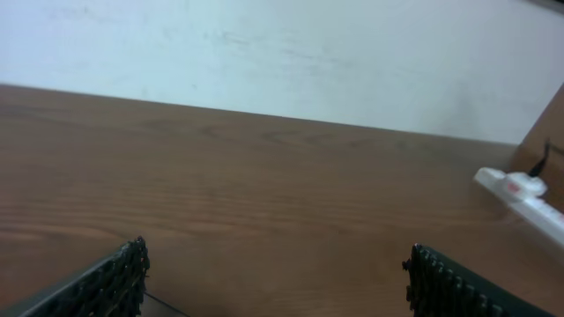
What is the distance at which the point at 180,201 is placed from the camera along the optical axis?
35.1 cm

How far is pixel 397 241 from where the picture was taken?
1.256ft

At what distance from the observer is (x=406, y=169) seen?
0.579 m

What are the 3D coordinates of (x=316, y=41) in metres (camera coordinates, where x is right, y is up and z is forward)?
(0.066, 0.241, 0.589)

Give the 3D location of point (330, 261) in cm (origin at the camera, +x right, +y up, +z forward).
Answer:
(5.2, -11.8, 32.6)

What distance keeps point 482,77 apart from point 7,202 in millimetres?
975

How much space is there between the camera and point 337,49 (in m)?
0.609

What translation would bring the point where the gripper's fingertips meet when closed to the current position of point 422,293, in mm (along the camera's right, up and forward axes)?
(43, -7, -9)

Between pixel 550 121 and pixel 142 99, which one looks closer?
pixel 142 99

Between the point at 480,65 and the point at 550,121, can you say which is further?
the point at 550,121

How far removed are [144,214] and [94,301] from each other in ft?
0.903

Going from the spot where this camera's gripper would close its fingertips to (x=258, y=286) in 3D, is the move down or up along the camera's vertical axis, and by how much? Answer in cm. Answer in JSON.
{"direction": "down", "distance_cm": 9.1}

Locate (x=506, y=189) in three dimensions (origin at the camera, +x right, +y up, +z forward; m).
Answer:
(0.423, -0.059, 0.542)

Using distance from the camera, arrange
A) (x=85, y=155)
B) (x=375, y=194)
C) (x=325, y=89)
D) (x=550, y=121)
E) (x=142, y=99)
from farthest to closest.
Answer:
(x=550, y=121) > (x=325, y=89) > (x=142, y=99) > (x=375, y=194) > (x=85, y=155)

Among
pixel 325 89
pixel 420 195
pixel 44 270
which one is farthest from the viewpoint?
pixel 325 89

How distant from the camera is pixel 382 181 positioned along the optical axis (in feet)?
1.680

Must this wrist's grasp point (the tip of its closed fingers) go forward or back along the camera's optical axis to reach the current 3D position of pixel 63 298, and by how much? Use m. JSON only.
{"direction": "back", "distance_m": 0.033}

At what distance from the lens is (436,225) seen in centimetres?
43.5

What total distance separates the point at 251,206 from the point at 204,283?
124 mm

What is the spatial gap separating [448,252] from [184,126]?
46.0 centimetres

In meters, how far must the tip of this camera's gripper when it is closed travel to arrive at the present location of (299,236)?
0.261

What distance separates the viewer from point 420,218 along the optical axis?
44.1 cm

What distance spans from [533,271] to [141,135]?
0.612 metres

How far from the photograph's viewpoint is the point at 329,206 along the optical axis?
0.414m

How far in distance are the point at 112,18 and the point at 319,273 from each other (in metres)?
0.514

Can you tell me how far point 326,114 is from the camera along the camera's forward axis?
2.257ft

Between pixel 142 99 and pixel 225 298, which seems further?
pixel 142 99
